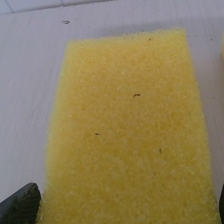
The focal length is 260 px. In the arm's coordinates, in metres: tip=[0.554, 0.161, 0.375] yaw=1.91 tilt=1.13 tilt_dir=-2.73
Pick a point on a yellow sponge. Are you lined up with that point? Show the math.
Yellow sponge: pixel (129, 114)
Going straight down, the gripper lands at: (130, 195)
Error right in the image: about 0.001 m
Error up in the image: about 0.032 m
Image right, in the arm's axes = (cos(yaw), sin(yaw)) = (cos(1.91), sin(1.91)) = (-0.333, 0.943)
Image up, in the arm's axes = (-sin(yaw), cos(yaw)) = (-0.943, -0.333)
Move = error right * image right + error up * image up = 0.001 * (-0.333, 0.943) + 0.032 * (-0.943, -0.333) = (-0.031, -0.010) m
Goal = tip + move = (0.554, 0.161) + (-0.031, -0.010) = (0.523, 0.151) m
Length of the move = sqrt((-0.031)^2 + (-0.010)^2) = 0.033 m
Lined up (within 0.02 m)? 0.033 >= 0.02, so no
